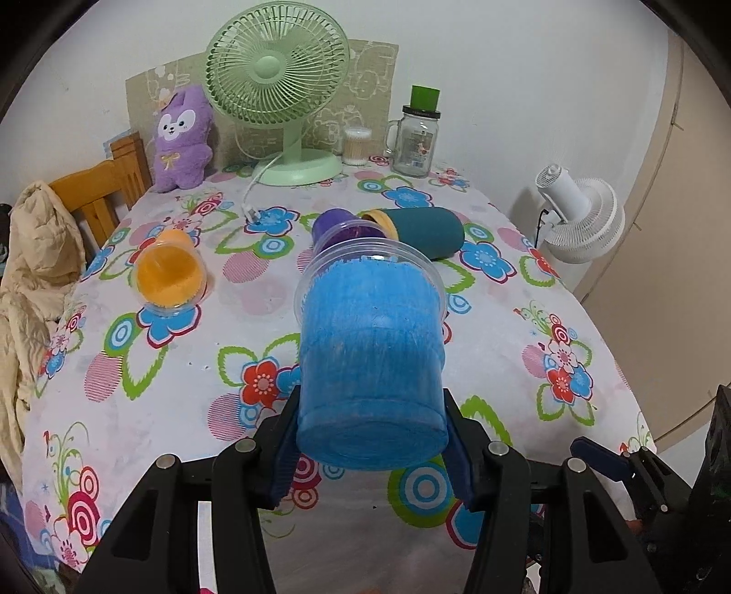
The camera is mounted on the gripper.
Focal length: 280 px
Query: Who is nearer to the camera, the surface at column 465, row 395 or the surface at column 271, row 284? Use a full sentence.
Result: Comparing how far the surface at column 465, row 395 and the surface at column 271, row 284 are from the camera, the nearer is the surface at column 465, row 395.
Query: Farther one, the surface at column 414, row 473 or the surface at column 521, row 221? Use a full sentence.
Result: Comparing the surface at column 521, row 221 and the surface at column 414, row 473, the more distant object is the surface at column 521, row 221.
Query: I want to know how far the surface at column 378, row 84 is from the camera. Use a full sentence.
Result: Looking through the camera, the surface at column 378, row 84 is about 44.6 cm away.
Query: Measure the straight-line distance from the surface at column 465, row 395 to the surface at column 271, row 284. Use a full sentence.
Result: A string stretched from the surface at column 465, row 395 to the surface at column 271, row 284 would measure 21.0 cm.
